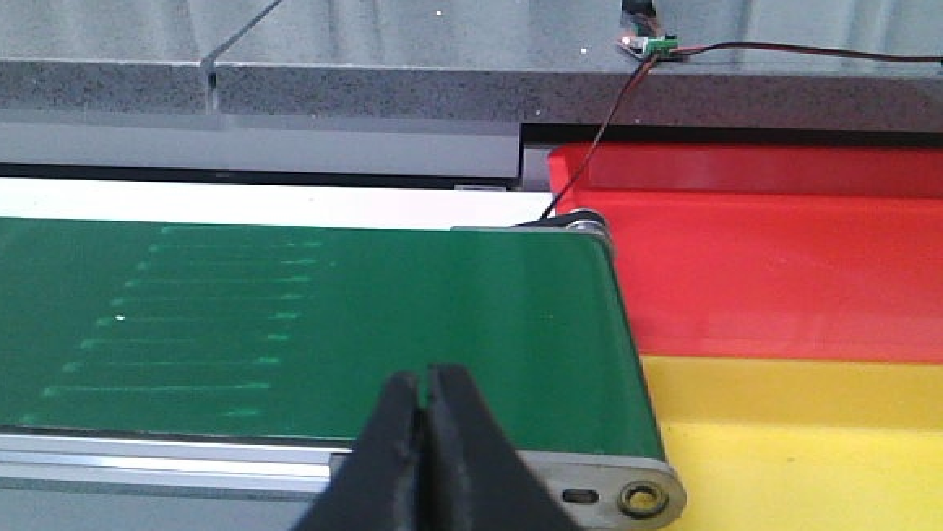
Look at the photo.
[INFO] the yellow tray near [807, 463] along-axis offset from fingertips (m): 0.19
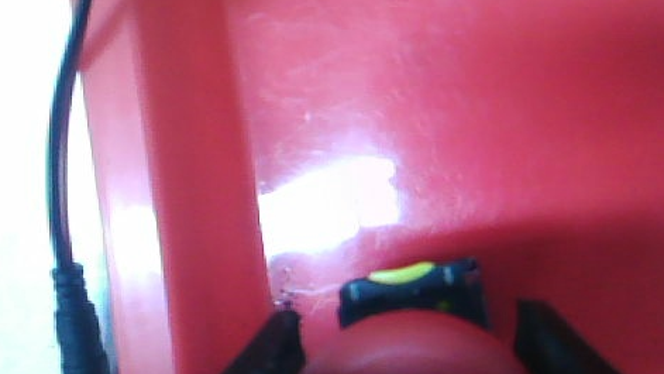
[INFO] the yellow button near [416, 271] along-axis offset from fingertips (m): 0.02
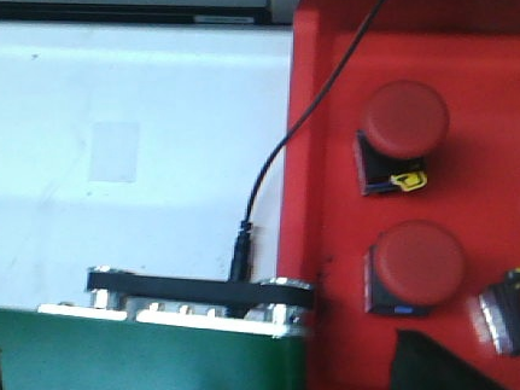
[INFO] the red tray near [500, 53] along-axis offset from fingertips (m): 0.26
